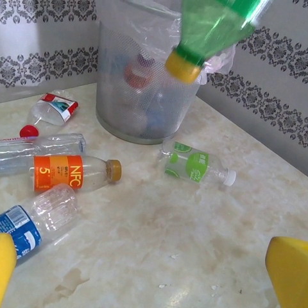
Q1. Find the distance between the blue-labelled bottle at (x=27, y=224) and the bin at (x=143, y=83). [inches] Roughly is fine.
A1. Measured in 3D, the distance from the blue-labelled bottle at (x=27, y=224) to the bin at (x=143, y=83) is 12 in.

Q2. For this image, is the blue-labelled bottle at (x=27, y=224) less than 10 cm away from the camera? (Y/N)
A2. N

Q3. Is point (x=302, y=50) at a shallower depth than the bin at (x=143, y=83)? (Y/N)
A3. N

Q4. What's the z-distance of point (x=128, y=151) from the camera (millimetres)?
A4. Relative to the camera, point (x=128, y=151) sits at a depth of 547 mm.

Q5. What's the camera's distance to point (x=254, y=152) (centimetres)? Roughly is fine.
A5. From the lens, point (x=254, y=152) is about 67 cm away.

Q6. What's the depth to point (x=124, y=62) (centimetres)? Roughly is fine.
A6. The z-distance from the camera to point (x=124, y=62) is 45 cm.

